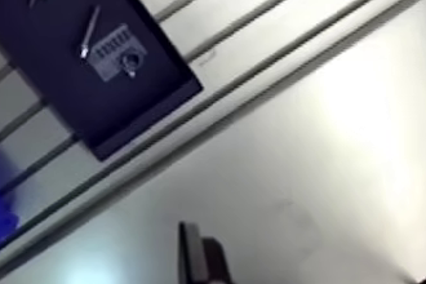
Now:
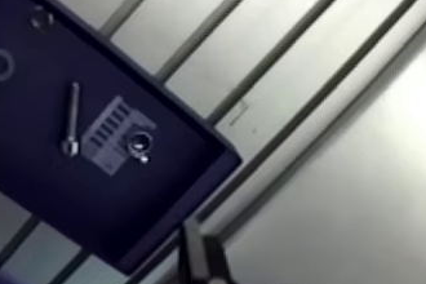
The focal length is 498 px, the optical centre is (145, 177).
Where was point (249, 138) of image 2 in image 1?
[212, 79]
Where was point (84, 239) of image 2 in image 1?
[76, 125]
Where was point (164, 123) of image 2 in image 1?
[152, 51]
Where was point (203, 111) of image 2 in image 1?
[182, 50]
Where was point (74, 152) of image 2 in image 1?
[83, 57]
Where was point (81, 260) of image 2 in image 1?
[67, 145]
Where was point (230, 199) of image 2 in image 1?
[189, 122]
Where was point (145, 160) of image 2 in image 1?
[132, 75]
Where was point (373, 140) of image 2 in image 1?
[306, 102]
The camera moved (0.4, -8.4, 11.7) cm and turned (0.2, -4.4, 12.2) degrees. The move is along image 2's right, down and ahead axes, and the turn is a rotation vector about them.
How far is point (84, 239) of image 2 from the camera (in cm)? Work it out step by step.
In image 1: (76, 125)
Lens distortion: small
Corrected for the turn = (76, 125) rotated by (-0.2, 4.4, -12.2) degrees = (105, 139)
Shift in y = 139 - 239 = -100 px
Pixels from centre = 139 - 177 = -38 px
Depth = (focal length * move down - pixels from centre * move ahead) / shift = (498 * (-8.4) - (-38) * 11.7) / (-100) = (-4183.2 - (-444.6)) / (-100) = -3738.6 / (-100) = 37.4 cm
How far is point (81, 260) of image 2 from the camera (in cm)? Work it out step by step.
In image 1: (67, 145)
Lens distortion: small
Corrected for the turn = (67, 145) rotated by (-0.2, 4.4, -12.2) degrees = (101, 160)
Shift in y = 160 - 260 = -100 px
Pixels from centre = 160 - 177 = -17 px
Depth = (focal length * move down - pixels from centre * move ahead) / shift = (498 * (-8.4) - (-17) * 11.7) / (-100) = (-4183.2 - (-198.9)) / (-100) = -3984.3 / (-100) = 39.8 cm
